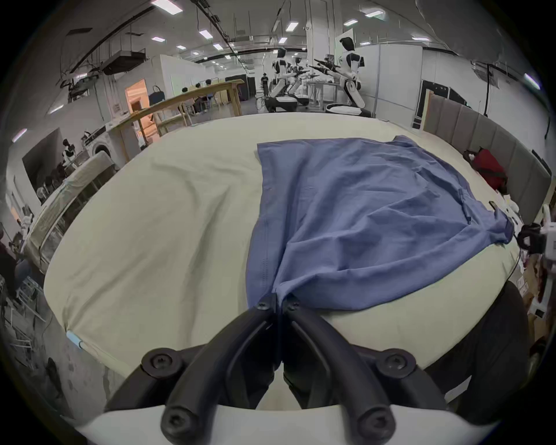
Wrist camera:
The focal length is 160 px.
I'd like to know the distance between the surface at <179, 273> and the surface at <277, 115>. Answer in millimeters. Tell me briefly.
I'd say 931 millimeters.
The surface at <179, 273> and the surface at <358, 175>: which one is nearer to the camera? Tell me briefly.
The surface at <179, 273> sits closer.
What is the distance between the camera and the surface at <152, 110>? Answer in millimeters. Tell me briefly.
I'd estimate 1154 millimeters.
